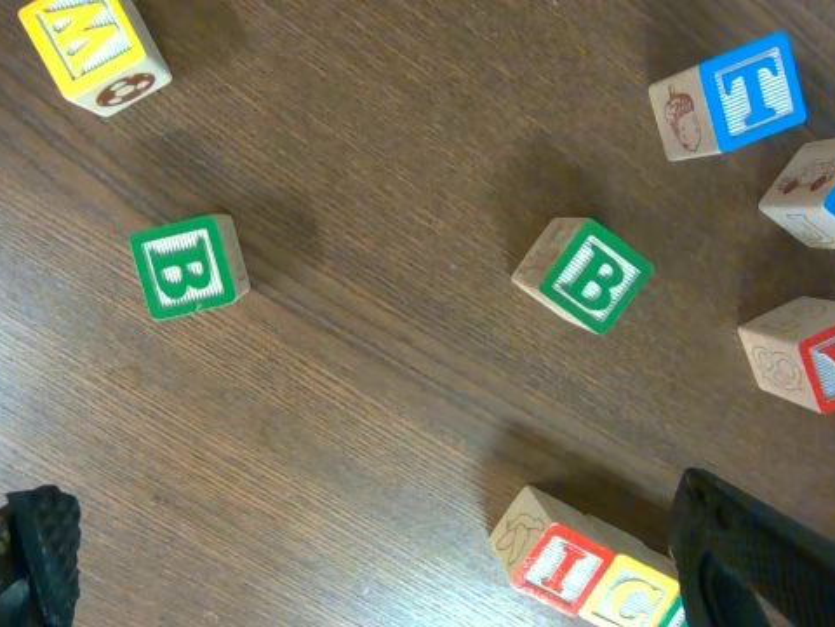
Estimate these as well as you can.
where's the yellow block at (632,594) from the tool tip, lateral vertical and depth
=> right: 10.5cm, down: 11.7cm, forward: 7.4cm
Quick one: fingertip distance to the wooden cube at (814,342)?
=> 19.6cm
